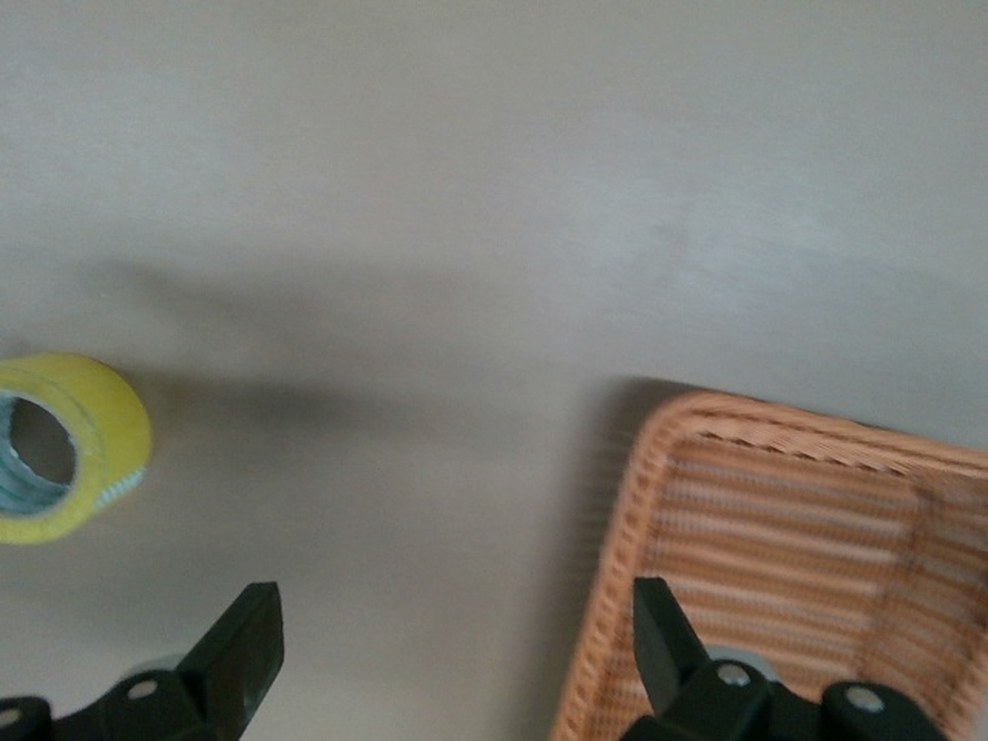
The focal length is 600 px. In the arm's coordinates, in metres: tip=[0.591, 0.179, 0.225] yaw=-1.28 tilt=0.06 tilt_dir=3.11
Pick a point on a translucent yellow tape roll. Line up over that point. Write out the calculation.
Translucent yellow tape roll: at (101, 412)
Spot straight below the gripper: (483, 408)
Offset right in the image ≈ -0.214 m
Offset up in the image ≈ 0.009 m
Image right, in the arm's axes = (cos(yaw), sin(yaw)) = (cos(-1.28), sin(-1.28)) = (0.287, -0.958)
Image up, in the arm's axes = (-sin(yaw), cos(yaw)) = (0.958, 0.287)
Move = offset right × image right + offset up × image up = -0.214 × (0.287, -0.958) + 0.009 × (0.958, 0.287) = (-0.053, 0.208) m
Goal = tip + move = (0.591, 0.179) + (-0.053, 0.208) = (0.538, 0.387) m
Length of the move = √((-0.053)² + 0.208²) = 0.215 m
Lined up before moving (within 0.02 m)? 0.215 ≥ 0.02, so no
